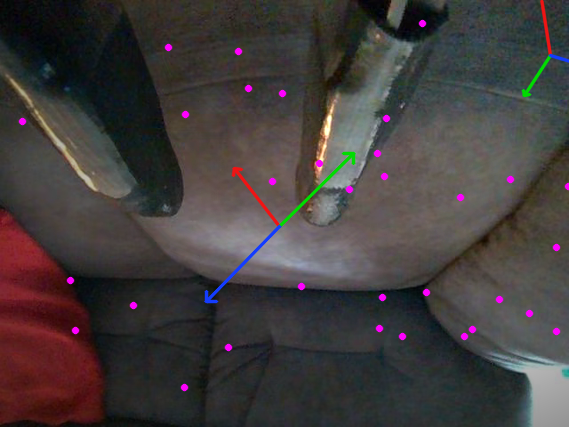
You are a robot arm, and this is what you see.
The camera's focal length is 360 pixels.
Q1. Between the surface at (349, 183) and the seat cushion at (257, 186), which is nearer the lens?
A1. surface at (349, 183)

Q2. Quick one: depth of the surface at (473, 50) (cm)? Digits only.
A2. 30.5

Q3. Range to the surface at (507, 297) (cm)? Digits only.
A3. 43.0

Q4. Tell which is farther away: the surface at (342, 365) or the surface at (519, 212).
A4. surface at (342, 365)

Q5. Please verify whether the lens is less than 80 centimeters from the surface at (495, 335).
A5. yes

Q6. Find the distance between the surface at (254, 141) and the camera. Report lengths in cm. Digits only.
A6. 34.7

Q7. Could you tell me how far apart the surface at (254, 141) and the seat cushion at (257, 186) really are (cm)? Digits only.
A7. 5.2

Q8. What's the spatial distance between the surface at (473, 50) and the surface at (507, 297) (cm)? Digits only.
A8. 29.0

